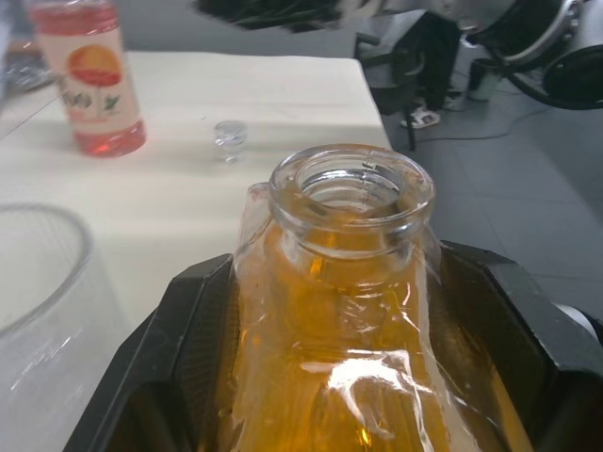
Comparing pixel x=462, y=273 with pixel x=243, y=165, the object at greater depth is pixel x=243, y=165.
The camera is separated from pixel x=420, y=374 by 2.7 inches.
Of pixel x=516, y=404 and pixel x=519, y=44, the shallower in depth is pixel x=516, y=404.
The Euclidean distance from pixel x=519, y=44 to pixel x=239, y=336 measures 11.9 inches.
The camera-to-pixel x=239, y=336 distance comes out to 3.1 inches.
